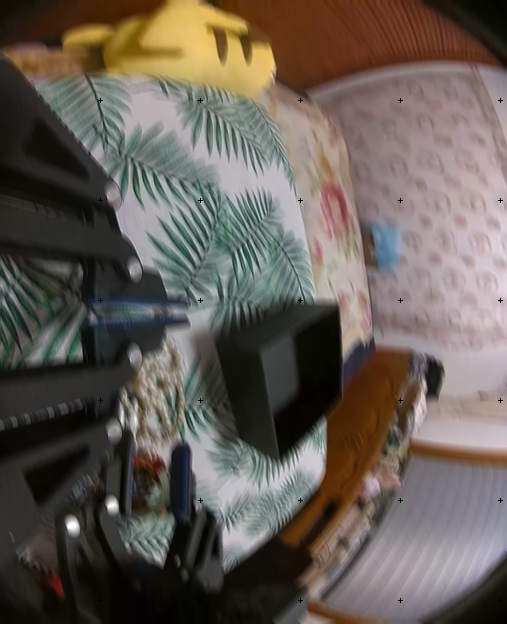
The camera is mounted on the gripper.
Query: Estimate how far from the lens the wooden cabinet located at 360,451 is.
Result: About 1.158 meters.
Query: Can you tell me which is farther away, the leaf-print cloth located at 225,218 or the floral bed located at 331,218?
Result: The floral bed.
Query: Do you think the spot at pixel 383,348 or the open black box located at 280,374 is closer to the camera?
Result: The open black box located at 280,374.
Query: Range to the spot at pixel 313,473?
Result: About 0.379 meters.
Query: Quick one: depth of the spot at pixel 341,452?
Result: About 1.194 meters.
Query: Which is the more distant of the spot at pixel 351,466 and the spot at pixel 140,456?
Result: The spot at pixel 351,466.
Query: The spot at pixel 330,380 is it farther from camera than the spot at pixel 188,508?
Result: Yes.
